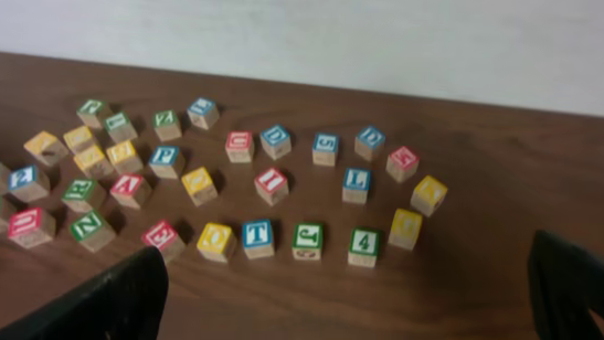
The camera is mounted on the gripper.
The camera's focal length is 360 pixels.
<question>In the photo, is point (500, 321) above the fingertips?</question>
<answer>no</answer>
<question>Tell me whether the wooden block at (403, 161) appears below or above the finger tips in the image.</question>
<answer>above</answer>
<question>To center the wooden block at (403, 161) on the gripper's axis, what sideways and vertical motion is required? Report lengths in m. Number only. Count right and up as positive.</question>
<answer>0.082, -0.144</answer>
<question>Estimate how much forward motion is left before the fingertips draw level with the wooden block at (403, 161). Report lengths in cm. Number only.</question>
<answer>33.3</answer>
